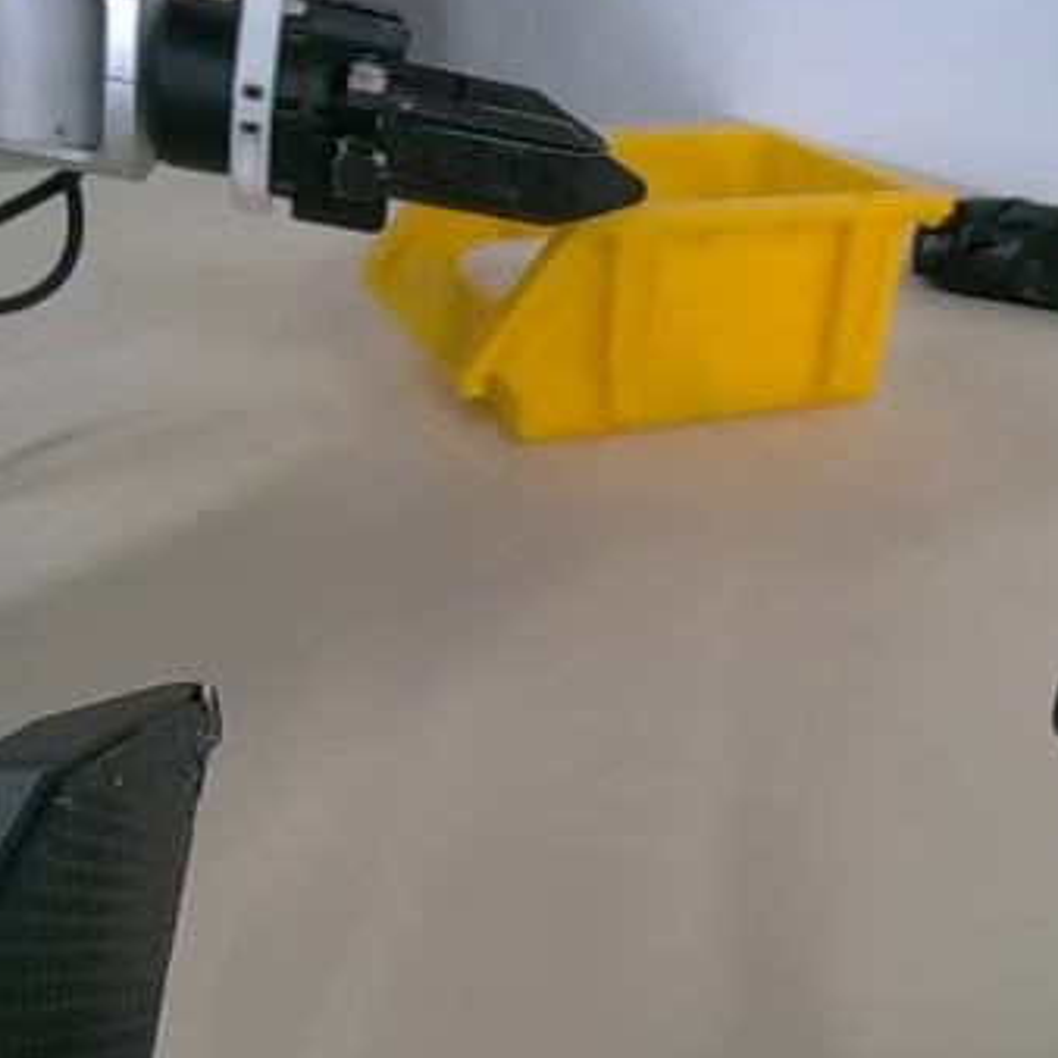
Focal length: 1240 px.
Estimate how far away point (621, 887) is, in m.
0.242
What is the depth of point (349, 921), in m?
0.231
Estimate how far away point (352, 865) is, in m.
0.243
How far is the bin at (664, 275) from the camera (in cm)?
43.7
